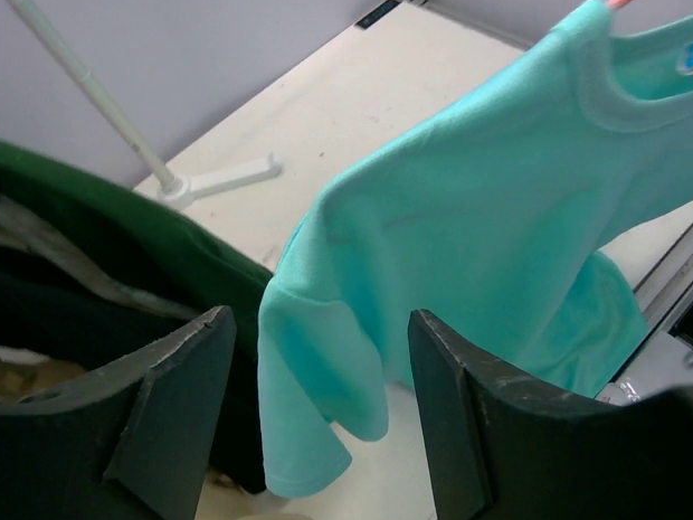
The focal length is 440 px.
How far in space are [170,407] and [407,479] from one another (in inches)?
18.04

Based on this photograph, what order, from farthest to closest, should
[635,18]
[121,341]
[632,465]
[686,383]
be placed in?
1. [635,18]
2. [686,383]
3. [121,341]
4. [632,465]

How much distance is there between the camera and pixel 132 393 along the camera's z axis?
0.258 feet

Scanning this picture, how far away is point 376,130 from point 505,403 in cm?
72.3

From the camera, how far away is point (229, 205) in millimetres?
725

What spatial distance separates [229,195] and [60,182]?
459 millimetres

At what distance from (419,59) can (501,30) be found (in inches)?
6.76

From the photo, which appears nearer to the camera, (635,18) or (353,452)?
(353,452)

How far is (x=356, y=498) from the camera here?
19.14 inches

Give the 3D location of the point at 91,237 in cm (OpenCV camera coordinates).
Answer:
(-18.7, -1.6, 31.5)

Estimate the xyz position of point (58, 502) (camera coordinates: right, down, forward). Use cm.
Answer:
(-4.2, 3.5, 6.2)

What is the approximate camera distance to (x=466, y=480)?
0.275ft

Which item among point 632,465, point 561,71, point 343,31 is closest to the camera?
point 632,465

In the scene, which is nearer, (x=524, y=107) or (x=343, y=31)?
(x=524, y=107)

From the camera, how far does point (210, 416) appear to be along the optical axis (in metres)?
0.125

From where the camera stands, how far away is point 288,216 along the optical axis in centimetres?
69.4

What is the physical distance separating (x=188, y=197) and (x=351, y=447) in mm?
478

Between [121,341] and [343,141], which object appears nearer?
[121,341]

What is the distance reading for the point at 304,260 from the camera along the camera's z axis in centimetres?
17.2

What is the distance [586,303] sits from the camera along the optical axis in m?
0.535

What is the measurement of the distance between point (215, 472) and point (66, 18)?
61.2 cm

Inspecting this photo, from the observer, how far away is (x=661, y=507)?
3.9 centimetres

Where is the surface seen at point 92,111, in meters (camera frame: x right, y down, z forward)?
(-0.398, -0.232, 0.674)
